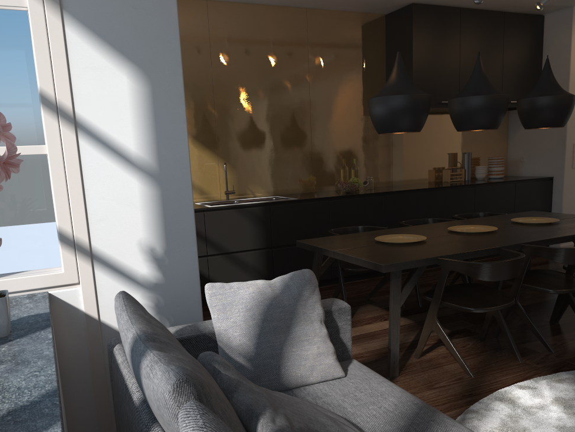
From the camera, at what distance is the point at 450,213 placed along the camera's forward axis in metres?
5.76

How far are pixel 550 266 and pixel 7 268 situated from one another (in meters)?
26.5

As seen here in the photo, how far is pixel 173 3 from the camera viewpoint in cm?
221

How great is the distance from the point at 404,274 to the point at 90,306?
3951 mm

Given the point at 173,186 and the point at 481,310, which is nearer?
the point at 173,186

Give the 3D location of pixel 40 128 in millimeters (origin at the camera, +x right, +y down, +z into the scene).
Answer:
(-8967, -3178, 19159)

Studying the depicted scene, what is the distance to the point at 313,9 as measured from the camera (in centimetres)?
562

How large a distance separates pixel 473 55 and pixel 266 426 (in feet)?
18.8

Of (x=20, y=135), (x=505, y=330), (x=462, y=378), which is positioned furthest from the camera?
(x=20, y=135)

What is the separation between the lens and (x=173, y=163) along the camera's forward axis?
2258mm

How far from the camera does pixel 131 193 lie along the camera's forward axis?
2193 mm

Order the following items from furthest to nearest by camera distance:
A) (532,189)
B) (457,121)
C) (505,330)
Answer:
(532,189) > (457,121) > (505,330)

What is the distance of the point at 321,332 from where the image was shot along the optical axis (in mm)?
2014

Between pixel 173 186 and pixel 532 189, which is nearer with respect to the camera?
pixel 173 186

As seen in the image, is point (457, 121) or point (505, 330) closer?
point (505, 330)

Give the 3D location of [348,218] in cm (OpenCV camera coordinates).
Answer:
(61, 3, 520)

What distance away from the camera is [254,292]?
6.49ft

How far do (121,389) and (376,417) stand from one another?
2.73ft

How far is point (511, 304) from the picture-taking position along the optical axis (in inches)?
120

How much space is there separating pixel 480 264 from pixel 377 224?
8.21 ft

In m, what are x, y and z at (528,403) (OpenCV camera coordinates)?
(1.22, 0.95, 2.57)

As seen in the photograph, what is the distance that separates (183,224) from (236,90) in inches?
129

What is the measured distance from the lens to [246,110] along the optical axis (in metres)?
5.39
